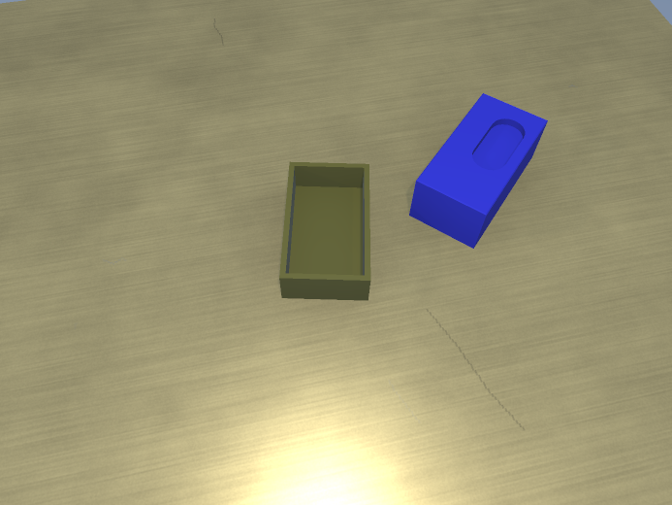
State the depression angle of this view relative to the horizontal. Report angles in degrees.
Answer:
57°
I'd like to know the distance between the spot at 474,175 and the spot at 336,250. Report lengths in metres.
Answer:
0.072 metres
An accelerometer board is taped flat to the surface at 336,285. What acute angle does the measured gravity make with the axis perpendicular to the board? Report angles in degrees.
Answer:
89°
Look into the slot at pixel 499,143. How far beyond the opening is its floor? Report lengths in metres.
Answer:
0.004 metres
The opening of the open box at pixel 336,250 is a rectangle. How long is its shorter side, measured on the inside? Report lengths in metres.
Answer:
0.034 metres
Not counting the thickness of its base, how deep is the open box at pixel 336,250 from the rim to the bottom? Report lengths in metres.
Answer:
0.015 metres
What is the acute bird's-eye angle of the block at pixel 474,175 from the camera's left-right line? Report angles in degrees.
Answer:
56°
